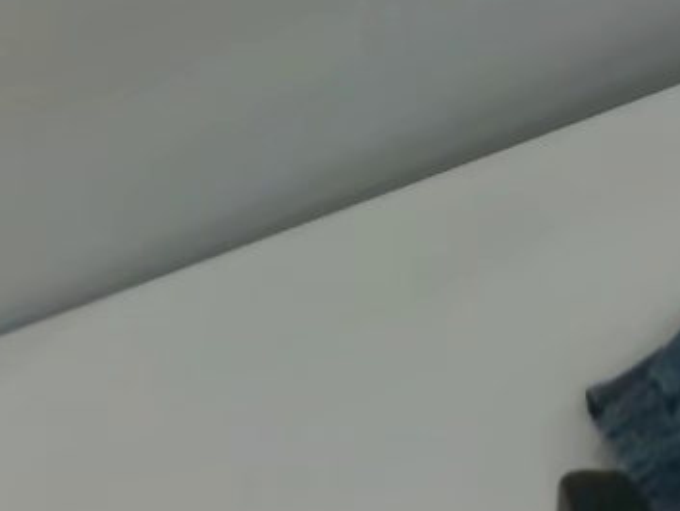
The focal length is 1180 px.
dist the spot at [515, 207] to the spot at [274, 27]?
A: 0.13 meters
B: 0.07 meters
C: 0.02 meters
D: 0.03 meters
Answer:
A
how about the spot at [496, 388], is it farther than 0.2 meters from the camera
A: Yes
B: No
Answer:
A
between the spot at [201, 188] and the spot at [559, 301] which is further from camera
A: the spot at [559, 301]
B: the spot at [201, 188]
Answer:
B
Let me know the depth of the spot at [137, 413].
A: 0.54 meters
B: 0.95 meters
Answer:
A
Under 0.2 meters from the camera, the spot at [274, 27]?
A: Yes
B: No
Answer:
B
